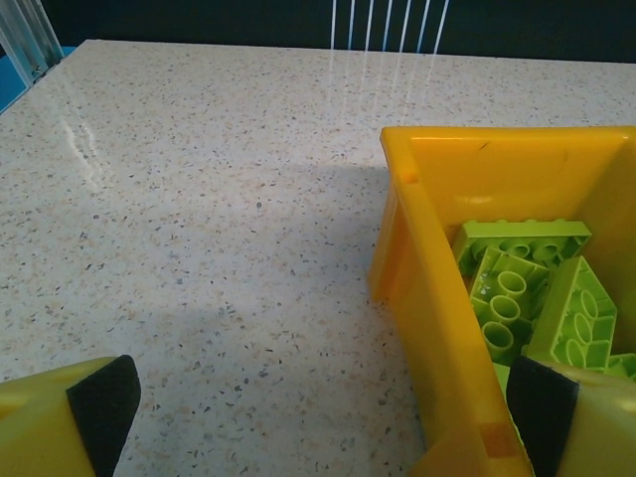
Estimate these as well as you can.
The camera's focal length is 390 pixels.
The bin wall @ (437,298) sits 4.2 inches from the camera.
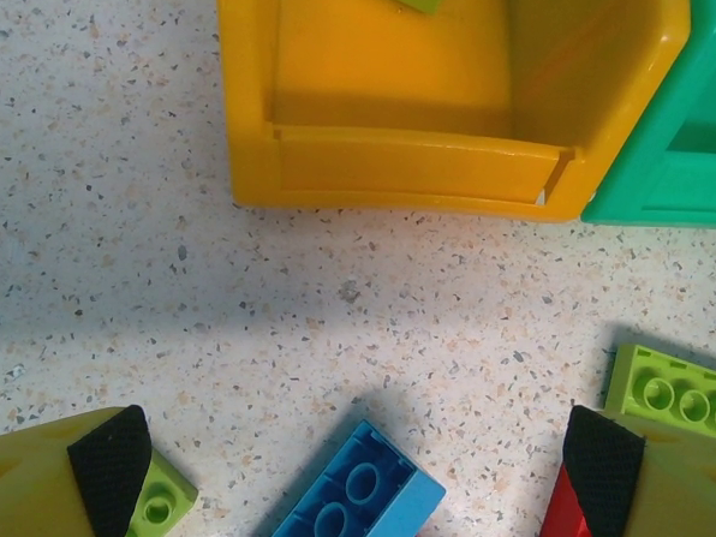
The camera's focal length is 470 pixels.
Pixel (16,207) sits 6.5 inches from the camera.
